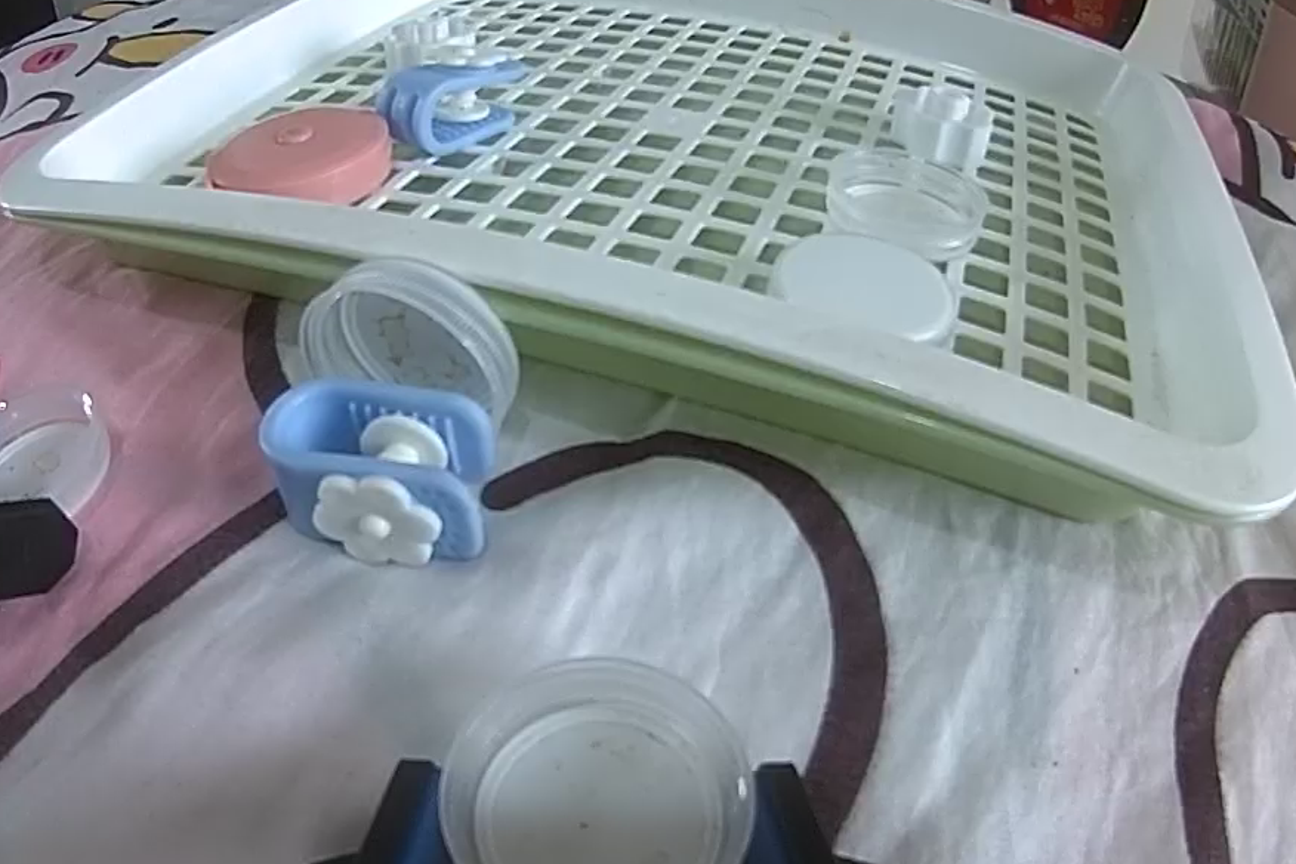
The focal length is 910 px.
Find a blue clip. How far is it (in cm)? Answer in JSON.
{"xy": [397, 503], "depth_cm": 13.8}
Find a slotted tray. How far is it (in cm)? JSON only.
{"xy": [1111, 369], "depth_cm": 17.4}
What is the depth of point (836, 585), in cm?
14.6
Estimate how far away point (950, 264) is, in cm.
19.3
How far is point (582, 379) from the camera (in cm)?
17.8
